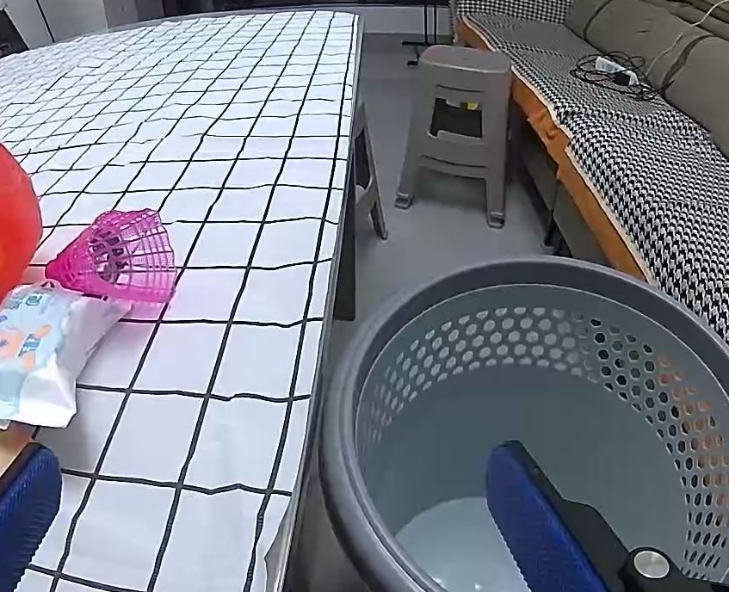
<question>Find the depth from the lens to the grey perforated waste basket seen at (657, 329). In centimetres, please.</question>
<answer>32.6 cm.</answer>
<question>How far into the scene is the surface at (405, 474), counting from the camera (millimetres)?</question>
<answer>402 mm.</answer>
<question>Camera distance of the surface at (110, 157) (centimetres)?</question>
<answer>41.8 cm.</answer>
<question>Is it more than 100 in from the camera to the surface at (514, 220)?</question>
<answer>No.</answer>
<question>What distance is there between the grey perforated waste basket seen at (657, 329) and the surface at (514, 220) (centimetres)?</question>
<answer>145.8 cm.</answer>
